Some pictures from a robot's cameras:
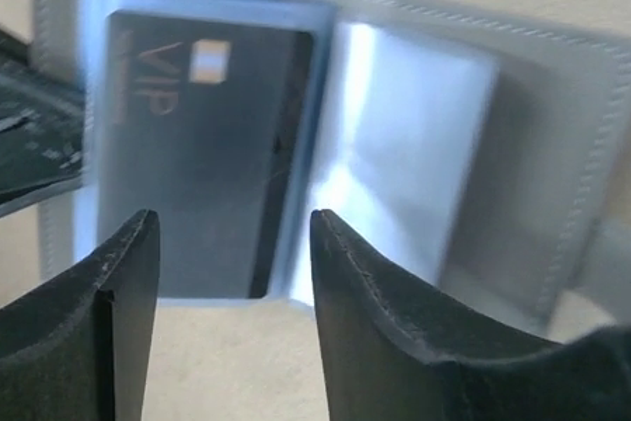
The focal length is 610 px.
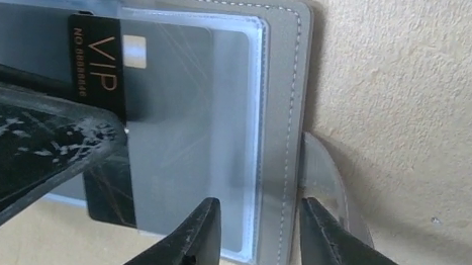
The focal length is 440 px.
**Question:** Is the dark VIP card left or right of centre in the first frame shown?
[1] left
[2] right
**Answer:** [1]

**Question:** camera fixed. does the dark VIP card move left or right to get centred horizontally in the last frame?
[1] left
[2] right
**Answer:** [2]

